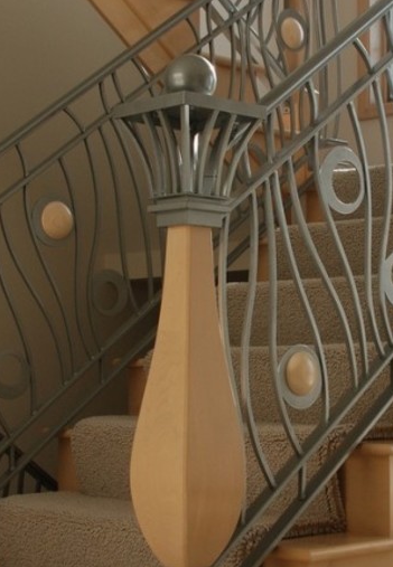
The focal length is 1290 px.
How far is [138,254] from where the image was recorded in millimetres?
5253

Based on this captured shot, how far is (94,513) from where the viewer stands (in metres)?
3.28

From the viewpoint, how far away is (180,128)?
2.56 m

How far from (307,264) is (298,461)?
58.0 inches

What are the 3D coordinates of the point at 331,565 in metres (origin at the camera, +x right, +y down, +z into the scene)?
(0.30, 0.61, 2.87)

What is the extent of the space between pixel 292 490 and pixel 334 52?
103 centimetres

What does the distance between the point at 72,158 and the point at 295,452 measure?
2.51 metres

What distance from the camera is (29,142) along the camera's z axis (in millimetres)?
5174

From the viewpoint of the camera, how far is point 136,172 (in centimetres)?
518

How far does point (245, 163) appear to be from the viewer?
4689mm

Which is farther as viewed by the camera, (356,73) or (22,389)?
(356,73)

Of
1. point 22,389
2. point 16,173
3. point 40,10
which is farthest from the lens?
point 16,173

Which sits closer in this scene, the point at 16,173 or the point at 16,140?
the point at 16,140

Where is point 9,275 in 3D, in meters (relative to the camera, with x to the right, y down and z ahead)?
(-0.78, -0.03, 5.38)

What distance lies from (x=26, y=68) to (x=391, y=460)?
2457 millimetres

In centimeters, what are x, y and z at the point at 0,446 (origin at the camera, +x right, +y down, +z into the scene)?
(-56, 47, 376)

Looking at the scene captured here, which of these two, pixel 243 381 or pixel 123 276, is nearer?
pixel 243 381

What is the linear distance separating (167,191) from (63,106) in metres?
1.32

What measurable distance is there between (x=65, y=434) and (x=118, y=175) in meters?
1.59

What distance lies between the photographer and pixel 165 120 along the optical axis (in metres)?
2.57

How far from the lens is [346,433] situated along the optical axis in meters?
3.14

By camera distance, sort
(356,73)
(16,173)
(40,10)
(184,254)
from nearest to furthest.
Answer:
(184,254) → (40,10) → (16,173) → (356,73)

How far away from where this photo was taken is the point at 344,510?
124 inches
